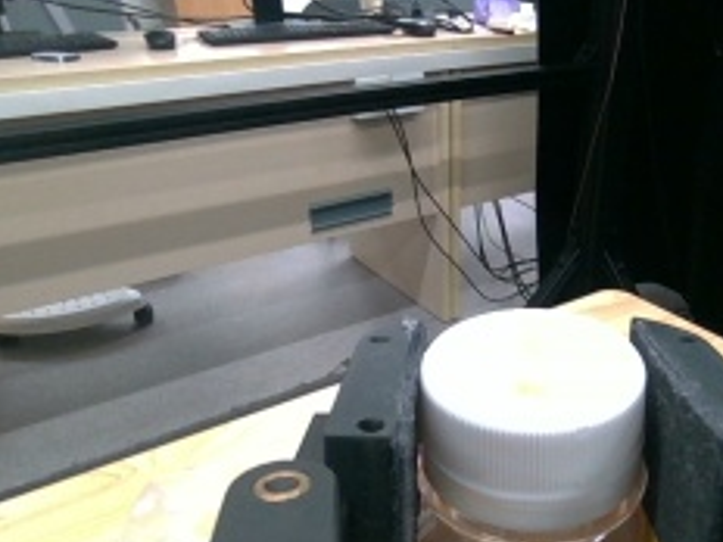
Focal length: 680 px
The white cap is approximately 3 cm in width.
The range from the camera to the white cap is 9 cm.
